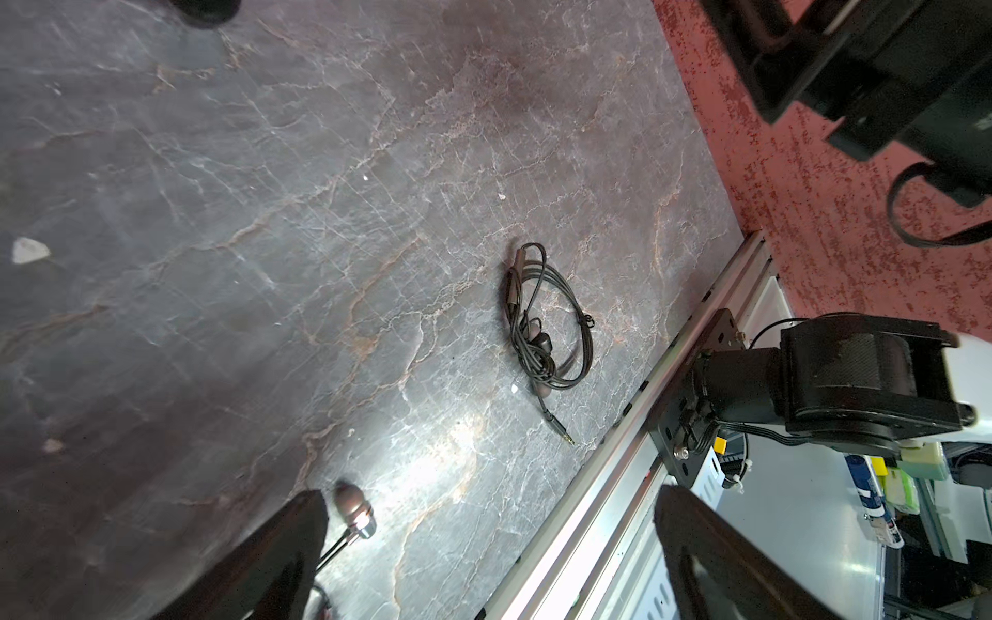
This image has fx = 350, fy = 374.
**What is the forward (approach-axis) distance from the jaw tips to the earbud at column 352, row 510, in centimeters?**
4.3 cm

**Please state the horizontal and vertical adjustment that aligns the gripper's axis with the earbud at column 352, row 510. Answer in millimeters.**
66 mm to the left, 65 mm down

